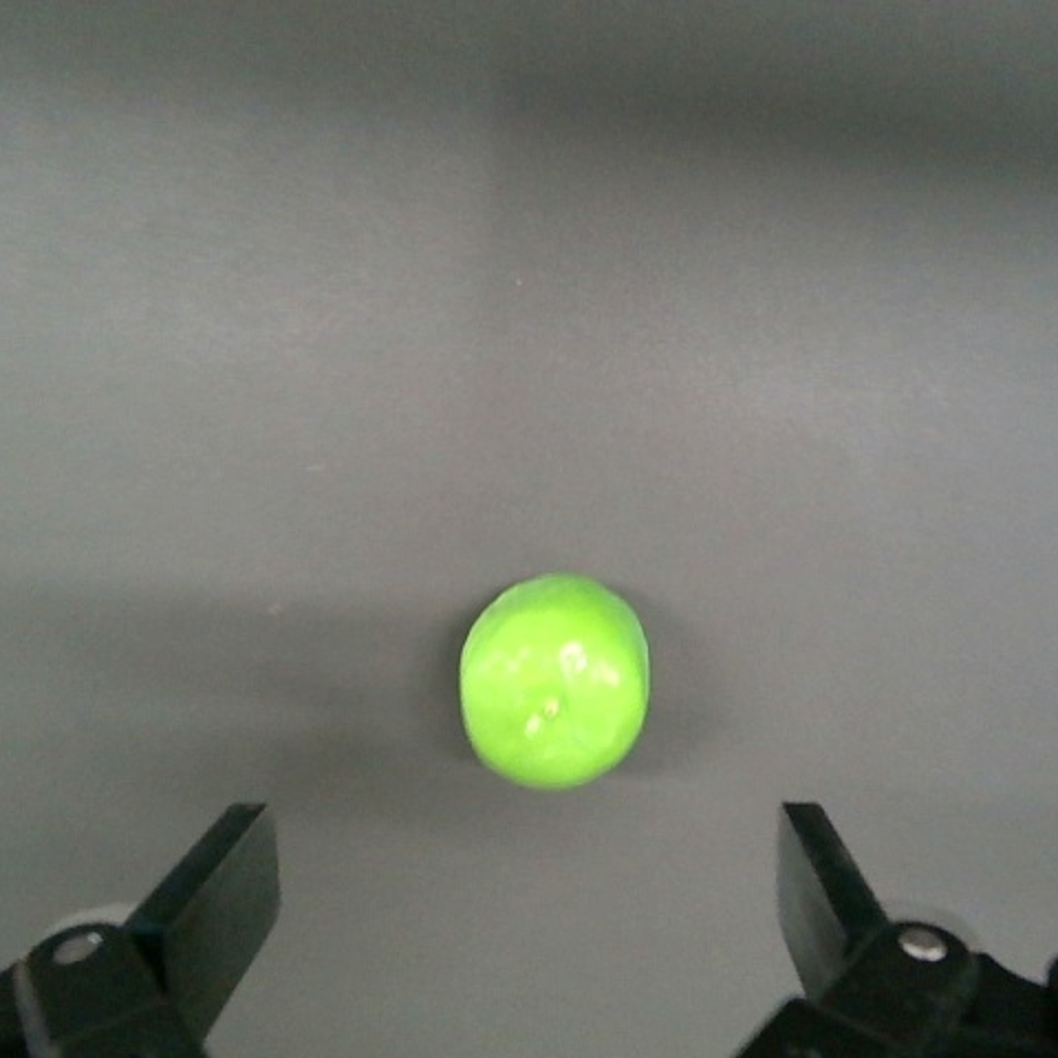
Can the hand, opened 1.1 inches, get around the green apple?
No.
